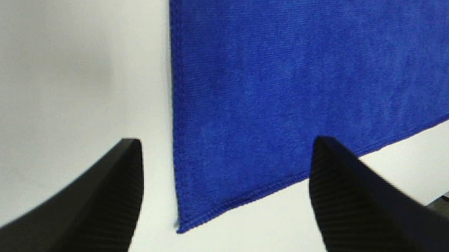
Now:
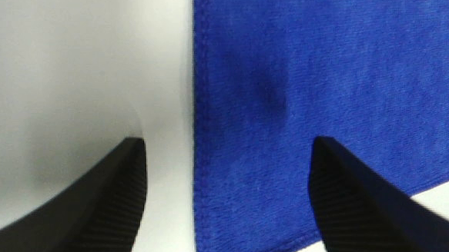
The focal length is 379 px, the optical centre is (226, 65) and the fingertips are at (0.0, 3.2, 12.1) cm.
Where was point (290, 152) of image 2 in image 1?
[246, 120]
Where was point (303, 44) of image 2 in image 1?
[252, 37]
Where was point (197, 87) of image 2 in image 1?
[174, 68]
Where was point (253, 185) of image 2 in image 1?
[219, 145]
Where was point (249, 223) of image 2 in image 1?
[216, 176]
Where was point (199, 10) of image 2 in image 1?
[174, 9]
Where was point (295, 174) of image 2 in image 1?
[251, 137]
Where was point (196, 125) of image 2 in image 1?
[174, 97]
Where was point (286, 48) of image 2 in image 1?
[240, 39]
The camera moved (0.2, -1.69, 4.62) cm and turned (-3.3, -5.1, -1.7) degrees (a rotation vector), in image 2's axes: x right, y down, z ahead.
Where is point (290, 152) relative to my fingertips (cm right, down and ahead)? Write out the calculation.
In image 1: (246, 120)
Lens distortion: small
Corrected for the turn = (246, 120) rotated by (3.3, 5.1, 1.7) degrees = (279, 99)
Disparity in y = 99 - 152 = -53 px
Pixels from centre = 99 - 65 = 34 px
Depth = (focal length * move down - pixels from centre * move ahead) / disparity = (379 * (-1.69) - 34 * 4.62) / (-53) = (-640.51 - 157.08) / (-53) = -797.59 / (-53) = 15.0 cm
Right of the camera = (x - centre x) * depth / focal length = (290 - 226) * 15.0 / 379 = 2.5 cm
Down from the camera = (y - centre y) * depth / focal length = (152 - 65) * 15.0 / 379 = 3.4 cm
Offset = (right, down, depth) - fingertips = (2.5, 3.4, 15.0) - (0.0, 3.2, 12.1) = (2.5, 0.2, 2.9) cm
Would closing now pinch that exact spot? no
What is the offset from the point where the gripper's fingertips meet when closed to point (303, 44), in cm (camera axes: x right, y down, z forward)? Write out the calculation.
In image 1: (252, 37)
Lens distortion: small
Corrected for the turn = (252, 37) rotated by (3.3, 5.1, 1.7) degrees = (288, 16)
Disparity in y = 16 - 44 = -28 px
Pixels from centre = 16 - 65 = -49 px
Depth = (focal length * move down - pixels from centre * move ahead) / disparity = (379 * (-1.69) - (-49) * 4.62) / (-28) = (-640.51 - (-226.38)) / (-28) = -414.13 / (-28) = 14.8 cm
Right of the camera = (x - centre x) * depth / focal length = (303 - 226) * 14.8 / 379 = 3.0 cm
Down from the camera = (y - centre y) * depth / focal length = (44 - 65) * 14.8 / 379 = -0.8 cm
Offset = (right, down, depth) - fingertips = (3.0, -0.8, 14.8) - (0.0, 3.2, 12.1) = (3.0, -4.0, 2.7) cm
Would closing now pinch that exact spot? no
